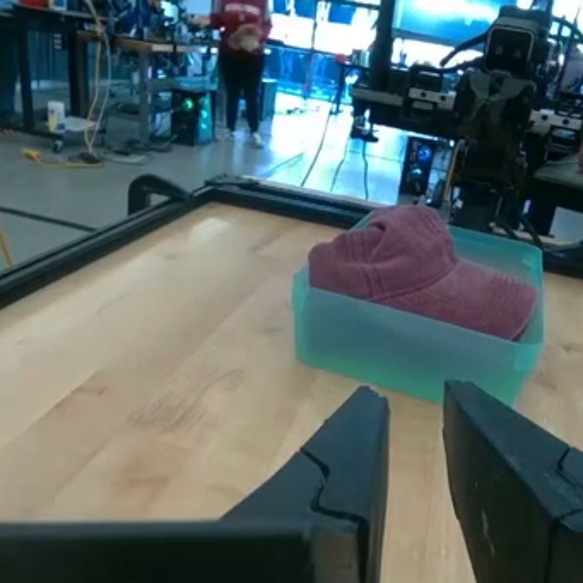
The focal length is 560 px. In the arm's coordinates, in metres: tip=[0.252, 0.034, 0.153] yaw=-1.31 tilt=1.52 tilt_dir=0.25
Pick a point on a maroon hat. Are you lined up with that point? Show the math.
Maroon hat: at (392, 265)
Where the gripper would land if it went straight down: below the picture
Error right in the picture ≈ 0.029 m
Error up in the picture ≈ 0.325 m
Picture right, in the arm's axes = (cos(yaw), sin(yaw)) = (cos(-1.31), sin(-1.31)) = (0.258, -0.966)
Picture up, in the arm's axes = (-sin(yaw), cos(yaw)) = (0.966, 0.258)
Move = error right × picture right + error up × picture up = 0.029 × (0.258, -0.966) + 0.325 × (0.966, 0.258) = (0.321, 0.056) m
New position = tip + move = (0.252, 0.034) + (0.321, 0.056) = (0.573, 0.090) m
Length of the move = √(0.321² + 0.056²) = 0.326 m
Lined up (within 0.02 m)? 0.326 ≥ 0.02, so no
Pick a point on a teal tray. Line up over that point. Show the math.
Teal tray: at (399, 351)
Where the gripper would land if it went straight down: below the picture
Error right in the picture ≈ 0.038 m
Error up in the picture ≈ 0.263 m
Picture right, in the arm's axes = (cos(yaw), sin(yaw)) = (cos(-1.31), sin(-1.31)) = (0.258, -0.966)
Picture up, in the arm's axes = (-sin(yaw), cos(yaw)) = (0.966, 0.258)
Move = error right × picture right + error up × picture up = 0.038 × (0.258, -0.966) + 0.263 × (0.966, 0.258) = (0.264, 0.031) m
New position = tip + move = (0.252, 0.034) + (0.264, 0.031) = (0.516, 0.065) m
Length of the move = √(0.264² + 0.031²) = 0.266 m
Lined up already (within 0.02 m)? 0.266 ≥ 0.02, so no
